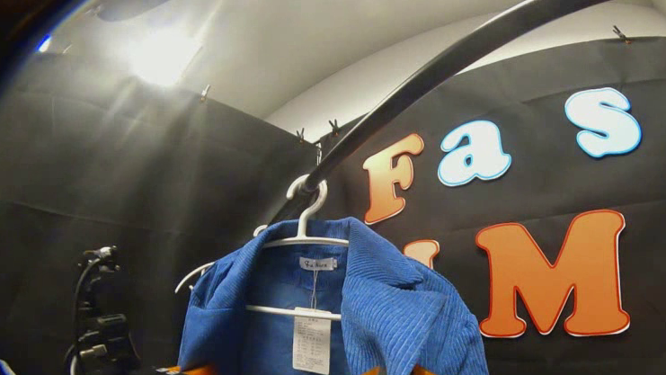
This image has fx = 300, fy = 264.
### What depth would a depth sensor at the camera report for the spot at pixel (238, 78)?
2.40m

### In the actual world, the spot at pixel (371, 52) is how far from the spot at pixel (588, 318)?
2.33m

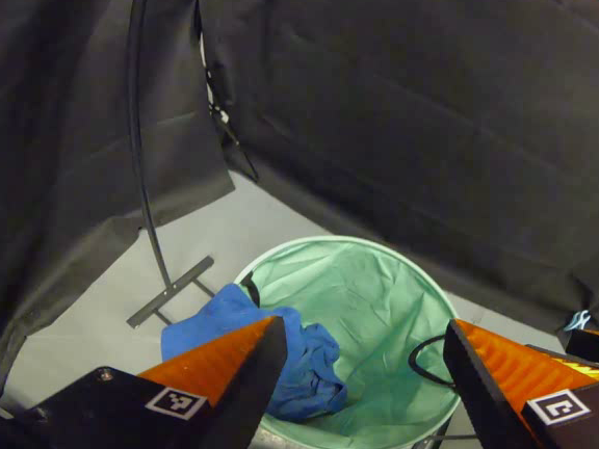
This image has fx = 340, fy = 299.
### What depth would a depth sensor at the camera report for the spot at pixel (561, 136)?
0.53m

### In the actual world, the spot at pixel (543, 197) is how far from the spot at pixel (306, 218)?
0.78m

